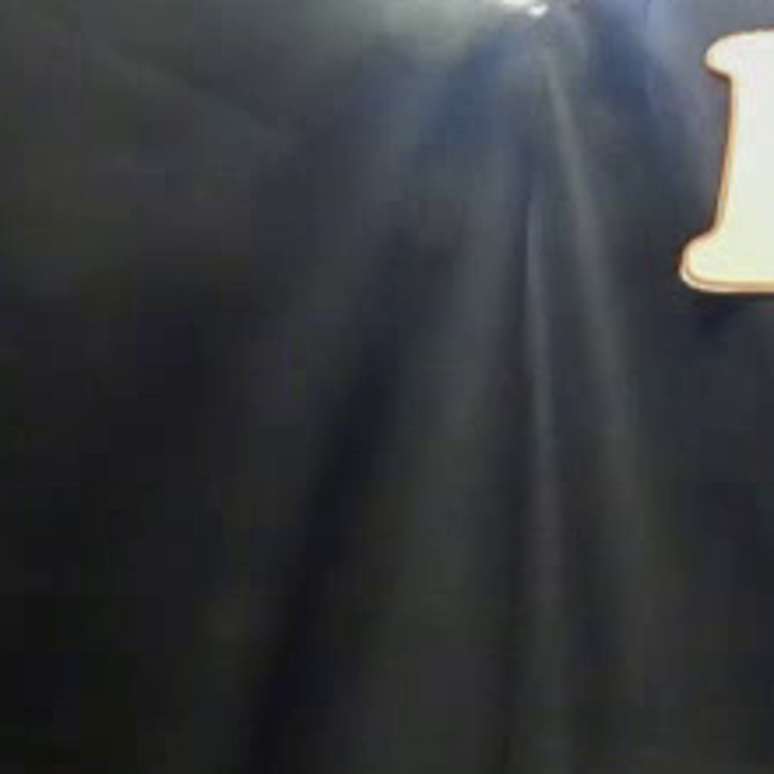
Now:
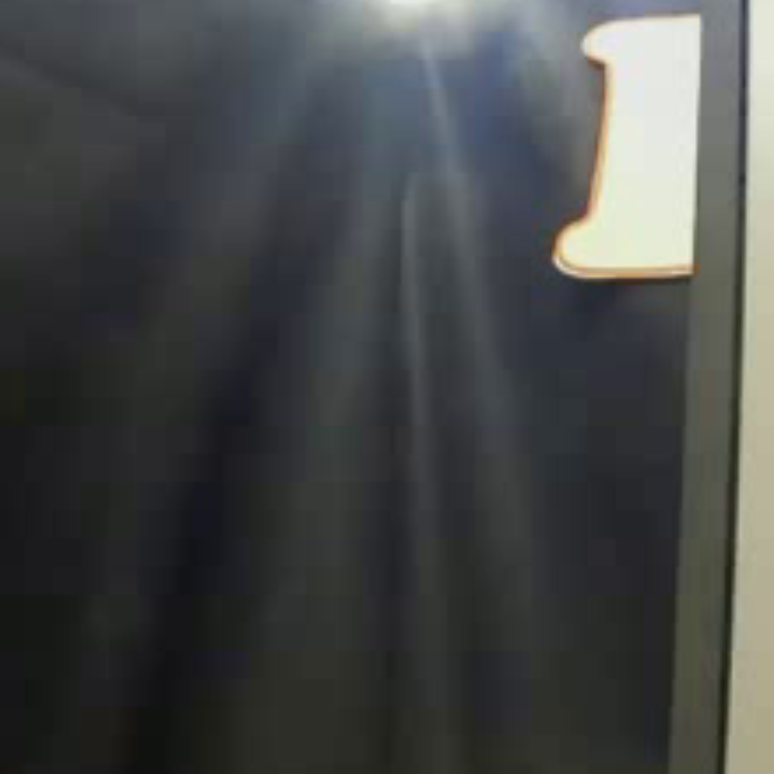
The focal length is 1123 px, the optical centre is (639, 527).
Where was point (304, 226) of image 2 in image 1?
[429, 234]
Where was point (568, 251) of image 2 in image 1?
[693, 264]
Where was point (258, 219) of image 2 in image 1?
[383, 226]
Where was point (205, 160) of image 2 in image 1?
[330, 165]
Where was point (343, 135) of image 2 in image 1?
[467, 143]
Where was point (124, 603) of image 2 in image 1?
[246, 606]
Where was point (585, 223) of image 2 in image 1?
[711, 235]
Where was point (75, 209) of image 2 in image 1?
[203, 211]
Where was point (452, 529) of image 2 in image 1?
[573, 539]
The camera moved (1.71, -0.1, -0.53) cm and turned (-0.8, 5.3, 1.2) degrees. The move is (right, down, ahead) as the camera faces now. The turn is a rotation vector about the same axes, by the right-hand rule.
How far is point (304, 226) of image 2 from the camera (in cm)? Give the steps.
Same point in image 1: (429, 234)
Lens distortion: too large to triangulate
Estimated depth ~ 91.5 cm
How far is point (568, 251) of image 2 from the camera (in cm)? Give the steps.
Same point in image 1: (693, 264)
Lens distortion: too large to triangulate
Estimated depth ~ 101.9 cm
